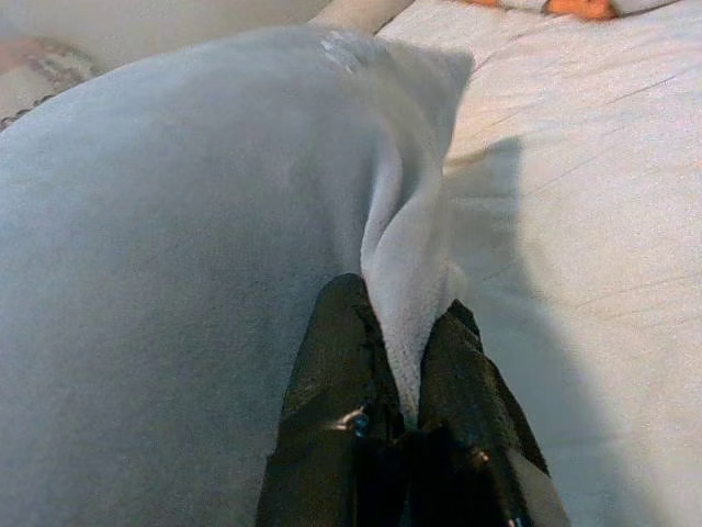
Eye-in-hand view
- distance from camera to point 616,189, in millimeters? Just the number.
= 298
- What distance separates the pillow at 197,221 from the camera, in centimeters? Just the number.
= 9.9
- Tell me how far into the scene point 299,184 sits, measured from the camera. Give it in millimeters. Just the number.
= 113
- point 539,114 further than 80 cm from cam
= No.
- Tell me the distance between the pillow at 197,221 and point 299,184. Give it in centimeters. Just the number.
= 2.8
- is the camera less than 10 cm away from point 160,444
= Yes.
